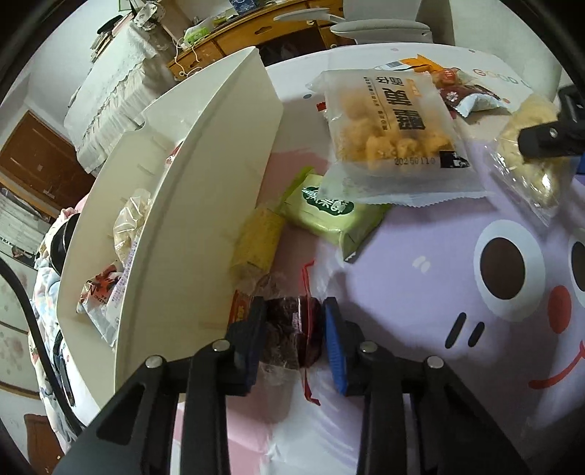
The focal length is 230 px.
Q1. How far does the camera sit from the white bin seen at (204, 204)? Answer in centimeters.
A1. 12cm

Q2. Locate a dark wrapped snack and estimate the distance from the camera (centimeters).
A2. (289, 329), 11cm

